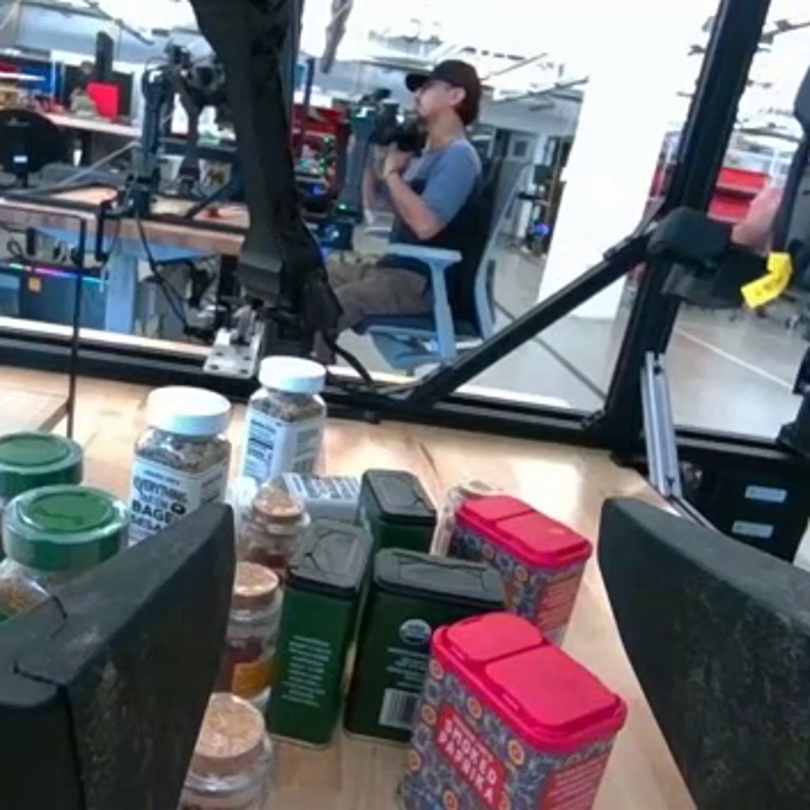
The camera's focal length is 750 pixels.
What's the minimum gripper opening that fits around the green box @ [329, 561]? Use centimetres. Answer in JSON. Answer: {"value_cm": 3.0}
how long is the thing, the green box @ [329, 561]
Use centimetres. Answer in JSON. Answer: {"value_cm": 9.5}
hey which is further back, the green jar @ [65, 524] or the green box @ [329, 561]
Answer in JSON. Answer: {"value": "green box"}
